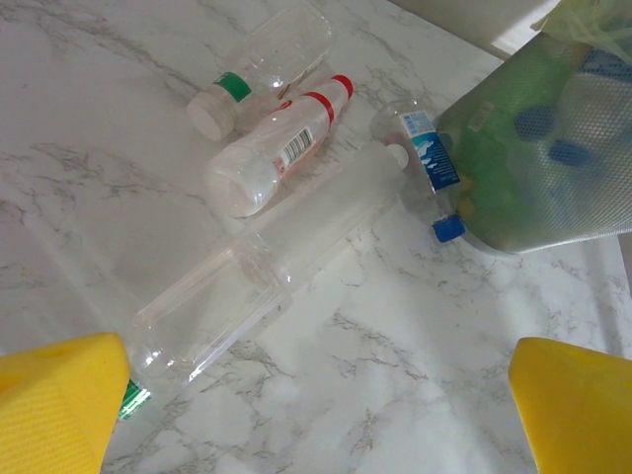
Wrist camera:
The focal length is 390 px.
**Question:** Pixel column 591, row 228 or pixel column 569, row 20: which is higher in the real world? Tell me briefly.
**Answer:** The one that's higher is pixel column 569, row 20.

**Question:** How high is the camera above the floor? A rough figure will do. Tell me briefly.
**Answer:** The lens's height over the floor is 323 mm.

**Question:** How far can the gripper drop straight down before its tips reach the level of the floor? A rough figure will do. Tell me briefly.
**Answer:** The tool tip's height over the floor is 235 mm.

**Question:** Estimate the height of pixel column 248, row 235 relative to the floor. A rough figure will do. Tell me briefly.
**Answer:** Measured up from the floor, pixel column 248, row 235 is at 35 mm.

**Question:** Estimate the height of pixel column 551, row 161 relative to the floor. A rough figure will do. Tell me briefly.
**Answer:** Pixel column 551, row 161 is 140 mm above the floor.

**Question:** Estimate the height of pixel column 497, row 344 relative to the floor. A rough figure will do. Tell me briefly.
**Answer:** Relative to the floor, the height of pixel column 497, row 344 is 0 mm.

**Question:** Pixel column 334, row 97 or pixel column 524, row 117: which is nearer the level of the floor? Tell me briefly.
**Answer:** The one that's lower is pixel column 334, row 97.

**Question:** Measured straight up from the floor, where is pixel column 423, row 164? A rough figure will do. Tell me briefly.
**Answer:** Relative to the floor, the height of pixel column 423, row 164 is 51 mm.

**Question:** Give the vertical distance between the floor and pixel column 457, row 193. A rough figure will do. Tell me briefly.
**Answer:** Relative to the floor, the height of pixel column 457, row 193 is 44 mm.

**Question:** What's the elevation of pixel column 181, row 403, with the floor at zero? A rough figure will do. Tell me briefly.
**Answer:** Measured up from the floor, pixel column 181, row 403 is at 0 mm.

